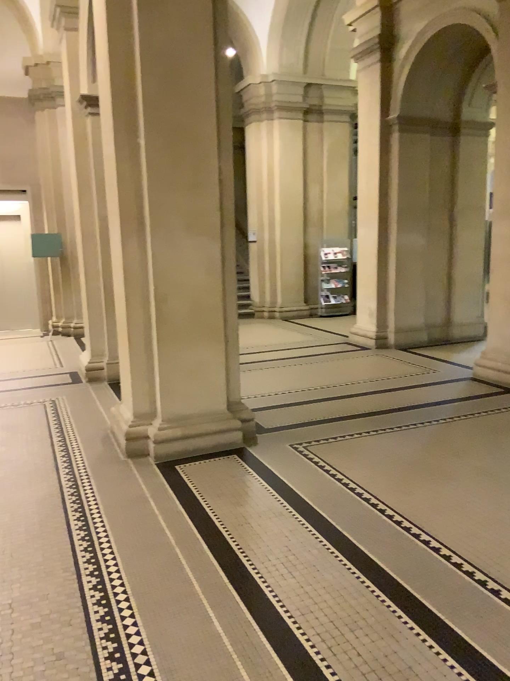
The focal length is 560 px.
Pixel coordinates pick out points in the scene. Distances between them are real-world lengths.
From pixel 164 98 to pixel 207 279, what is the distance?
1.31 meters

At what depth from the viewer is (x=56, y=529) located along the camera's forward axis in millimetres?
3217

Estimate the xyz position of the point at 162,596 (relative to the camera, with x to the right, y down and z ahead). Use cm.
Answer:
(-42, 121, 259)

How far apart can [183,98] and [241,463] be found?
2.65 m

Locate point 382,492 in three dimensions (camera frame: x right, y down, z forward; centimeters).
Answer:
(81, 100, 357)

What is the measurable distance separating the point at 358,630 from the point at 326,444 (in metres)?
2.13

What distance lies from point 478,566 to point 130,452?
2636mm

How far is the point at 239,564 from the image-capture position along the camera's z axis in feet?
9.27

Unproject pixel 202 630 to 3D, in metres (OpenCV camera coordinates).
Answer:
(-0.22, 1.25, 2.37)

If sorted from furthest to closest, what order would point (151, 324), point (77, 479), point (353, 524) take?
1. point (151, 324)
2. point (77, 479)
3. point (353, 524)

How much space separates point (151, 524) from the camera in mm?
3246

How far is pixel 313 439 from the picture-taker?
456 centimetres

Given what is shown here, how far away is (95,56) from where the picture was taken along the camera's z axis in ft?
14.2

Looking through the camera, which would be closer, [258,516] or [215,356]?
[258,516]

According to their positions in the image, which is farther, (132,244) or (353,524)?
(132,244)

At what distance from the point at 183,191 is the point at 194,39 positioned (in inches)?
41.0

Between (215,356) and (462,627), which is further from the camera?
(215,356)

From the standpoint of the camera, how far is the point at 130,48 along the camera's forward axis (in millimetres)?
3875

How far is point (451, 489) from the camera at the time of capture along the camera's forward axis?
3.58m

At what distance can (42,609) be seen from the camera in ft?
8.26

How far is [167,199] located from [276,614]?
2.84 meters

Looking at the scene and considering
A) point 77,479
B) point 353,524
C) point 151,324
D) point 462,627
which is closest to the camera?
point 462,627

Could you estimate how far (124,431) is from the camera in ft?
14.7
